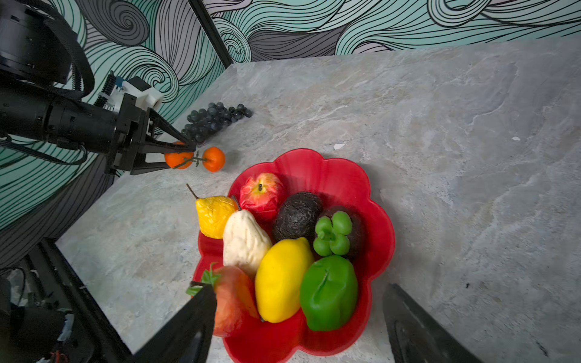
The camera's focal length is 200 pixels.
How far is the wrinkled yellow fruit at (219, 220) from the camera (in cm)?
25.2
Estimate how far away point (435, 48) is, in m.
0.450
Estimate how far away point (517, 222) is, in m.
0.229
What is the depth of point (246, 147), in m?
0.459
